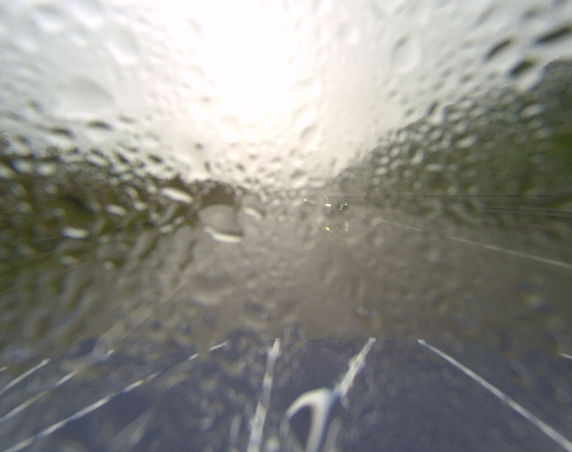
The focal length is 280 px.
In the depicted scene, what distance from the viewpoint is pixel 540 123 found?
211 feet

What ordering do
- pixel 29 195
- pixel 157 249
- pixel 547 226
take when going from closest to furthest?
pixel 157 249
pixel 547 226
pixel 29 195

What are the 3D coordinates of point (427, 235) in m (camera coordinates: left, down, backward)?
(-5.42, 0.31, -10.99)

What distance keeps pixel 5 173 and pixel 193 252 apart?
12190 millimetres

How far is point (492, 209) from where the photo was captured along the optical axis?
46.3 ft

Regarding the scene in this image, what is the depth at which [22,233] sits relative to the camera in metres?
9.81

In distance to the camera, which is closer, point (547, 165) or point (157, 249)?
point (157, 249)

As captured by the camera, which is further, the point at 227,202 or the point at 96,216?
the point at 227,202

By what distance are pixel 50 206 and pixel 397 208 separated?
82.5 ft

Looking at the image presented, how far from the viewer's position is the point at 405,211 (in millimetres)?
24171

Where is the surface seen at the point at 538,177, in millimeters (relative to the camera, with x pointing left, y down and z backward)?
(-34330, -6781, -38555)

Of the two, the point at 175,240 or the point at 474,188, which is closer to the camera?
the point at 175,240

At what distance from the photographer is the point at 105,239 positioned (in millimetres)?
8530

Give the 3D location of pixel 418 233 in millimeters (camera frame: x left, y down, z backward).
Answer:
(-5332, 222, -11548)

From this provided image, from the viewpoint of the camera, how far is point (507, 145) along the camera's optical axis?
215 ft

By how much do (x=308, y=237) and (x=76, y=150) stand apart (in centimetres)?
1848

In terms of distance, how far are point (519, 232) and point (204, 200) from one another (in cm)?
3319

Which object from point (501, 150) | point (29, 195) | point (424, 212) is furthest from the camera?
point (501, 150)

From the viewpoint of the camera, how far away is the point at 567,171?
35.8 meters

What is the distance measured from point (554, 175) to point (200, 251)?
47392 mm

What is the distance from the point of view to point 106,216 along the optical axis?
1526 cm

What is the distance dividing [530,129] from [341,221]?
7558 cm

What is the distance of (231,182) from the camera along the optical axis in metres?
66.9
